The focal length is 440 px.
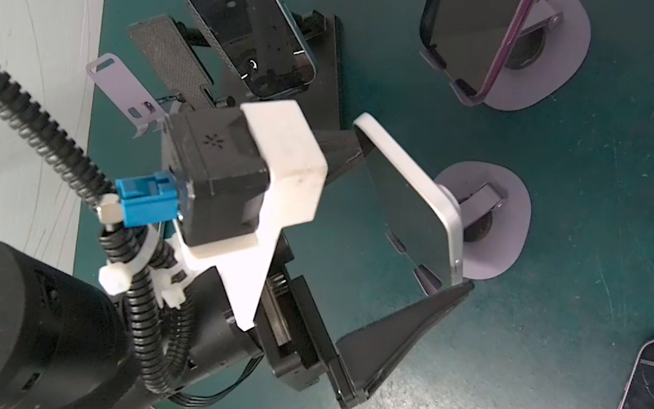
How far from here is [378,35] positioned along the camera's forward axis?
1.343 ft

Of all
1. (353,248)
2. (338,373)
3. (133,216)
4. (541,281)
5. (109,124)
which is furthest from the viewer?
(109,124)

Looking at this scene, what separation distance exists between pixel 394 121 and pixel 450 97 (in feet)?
0.165

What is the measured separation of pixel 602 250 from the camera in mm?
289

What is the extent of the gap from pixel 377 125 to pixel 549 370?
0.215 m

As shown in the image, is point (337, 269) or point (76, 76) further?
point (76, 76)

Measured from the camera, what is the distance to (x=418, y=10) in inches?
15.32

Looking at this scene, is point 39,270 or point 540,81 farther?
point 540,81

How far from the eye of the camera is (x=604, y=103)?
30.0 cm

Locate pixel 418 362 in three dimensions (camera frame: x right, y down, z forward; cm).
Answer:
(7.6, 12.3, 35.2)

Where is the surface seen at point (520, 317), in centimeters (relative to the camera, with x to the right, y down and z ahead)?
(14.0, 7.8, 31.2)

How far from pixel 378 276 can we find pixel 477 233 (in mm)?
92

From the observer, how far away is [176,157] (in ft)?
0.425

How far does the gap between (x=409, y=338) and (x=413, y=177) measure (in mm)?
65

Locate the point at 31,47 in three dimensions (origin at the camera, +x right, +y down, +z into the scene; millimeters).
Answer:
(-431, -210, 662)

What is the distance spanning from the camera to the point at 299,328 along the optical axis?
206mm

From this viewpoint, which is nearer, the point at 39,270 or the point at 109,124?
the point at 39,270

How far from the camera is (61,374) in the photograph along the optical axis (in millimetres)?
151

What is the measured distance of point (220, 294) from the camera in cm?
20.0

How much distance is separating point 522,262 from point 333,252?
0.543 ft

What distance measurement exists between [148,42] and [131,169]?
25.5 centimetres

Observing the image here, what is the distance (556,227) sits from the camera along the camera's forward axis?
0.307m

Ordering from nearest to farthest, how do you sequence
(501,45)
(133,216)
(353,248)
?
(133,216) → (501,45) → (353,248)
